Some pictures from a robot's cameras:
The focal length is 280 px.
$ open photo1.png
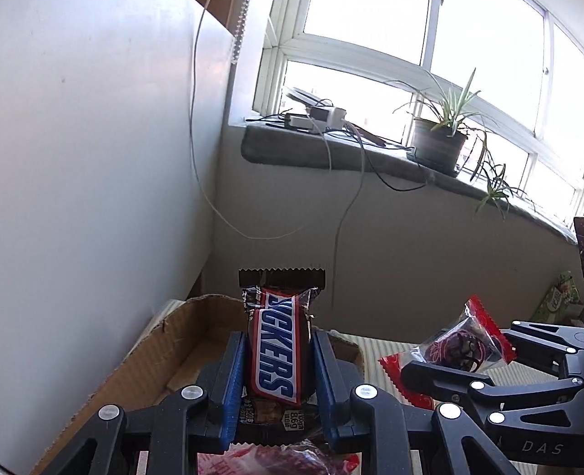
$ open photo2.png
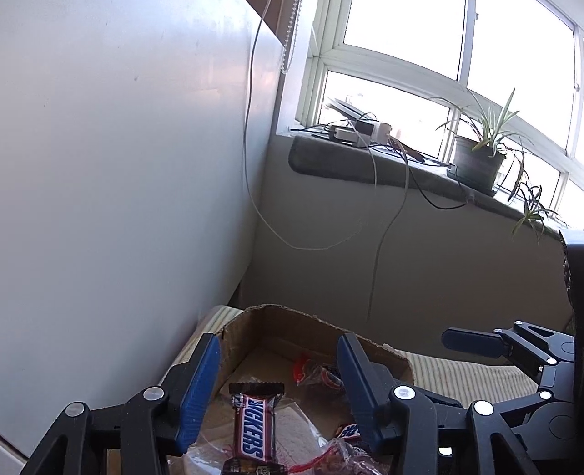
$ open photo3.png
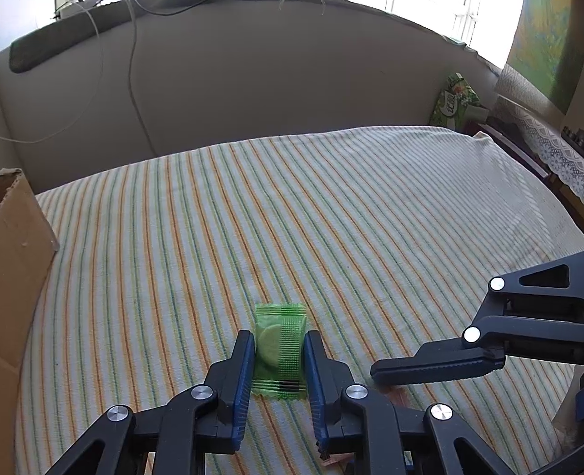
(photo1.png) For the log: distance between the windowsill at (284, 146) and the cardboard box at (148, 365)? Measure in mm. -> 487 millimetres
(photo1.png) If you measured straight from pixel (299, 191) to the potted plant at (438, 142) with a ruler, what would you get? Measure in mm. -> 360 millimetres
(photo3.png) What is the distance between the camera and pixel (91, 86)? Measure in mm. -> 366 millimetres
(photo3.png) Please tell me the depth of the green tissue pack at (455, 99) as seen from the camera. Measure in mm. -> 715 millimetres
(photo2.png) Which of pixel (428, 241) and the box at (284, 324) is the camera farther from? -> pixel (428, 241)
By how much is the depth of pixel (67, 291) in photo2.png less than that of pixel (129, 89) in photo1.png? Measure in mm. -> 80 millimetres
